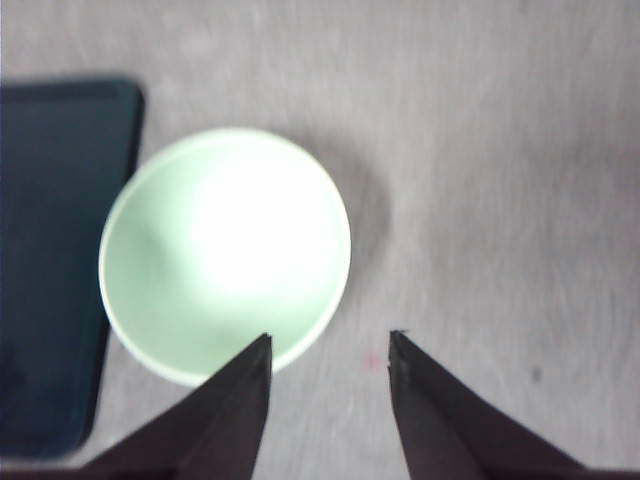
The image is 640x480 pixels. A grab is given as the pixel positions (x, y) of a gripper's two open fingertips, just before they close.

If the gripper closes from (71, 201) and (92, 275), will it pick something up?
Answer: No

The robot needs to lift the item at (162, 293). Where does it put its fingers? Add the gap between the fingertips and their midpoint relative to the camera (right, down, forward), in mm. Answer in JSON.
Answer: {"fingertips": [[159, 379], [196, 322]], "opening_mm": 37, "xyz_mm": [-86, 63, 258]}

